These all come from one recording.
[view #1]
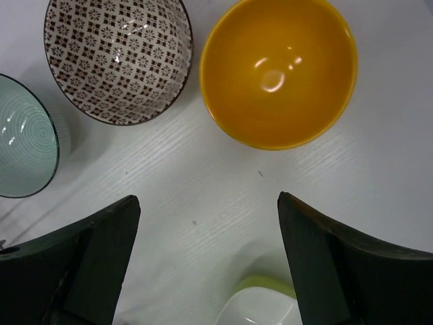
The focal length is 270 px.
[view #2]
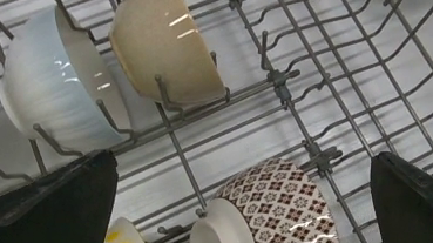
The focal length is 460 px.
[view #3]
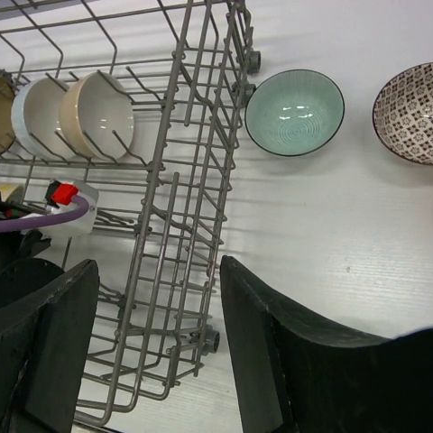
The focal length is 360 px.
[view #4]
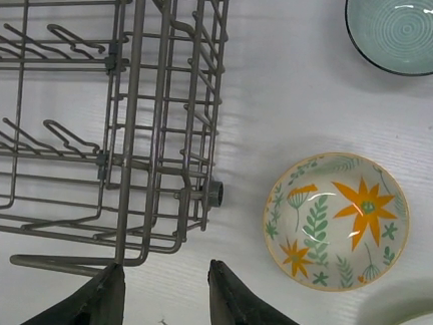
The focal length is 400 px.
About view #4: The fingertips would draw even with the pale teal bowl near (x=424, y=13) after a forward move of 27.1 cm.
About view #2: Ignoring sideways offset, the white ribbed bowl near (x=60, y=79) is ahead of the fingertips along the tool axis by 12.5 cm.
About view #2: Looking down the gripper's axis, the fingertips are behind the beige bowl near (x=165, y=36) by 16.5 cm.
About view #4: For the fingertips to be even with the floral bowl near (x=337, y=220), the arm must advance 16.1 cm.
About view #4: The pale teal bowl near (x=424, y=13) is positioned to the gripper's right.
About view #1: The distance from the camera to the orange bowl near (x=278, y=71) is 22.7 cm.
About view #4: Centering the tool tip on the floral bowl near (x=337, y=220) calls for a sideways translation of 15.8 cm to the right.
